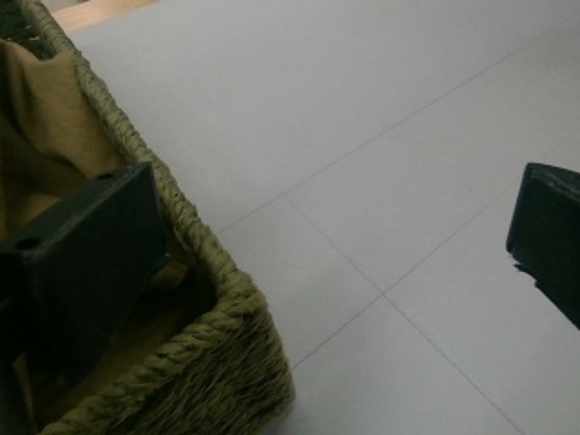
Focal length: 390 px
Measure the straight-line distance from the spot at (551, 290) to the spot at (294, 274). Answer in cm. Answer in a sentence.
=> I get 15.5cm.
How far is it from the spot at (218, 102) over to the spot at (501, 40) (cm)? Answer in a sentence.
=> My estimate is 27.4cm.
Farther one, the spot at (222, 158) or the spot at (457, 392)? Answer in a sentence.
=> The spot at (222, 158) is farther.
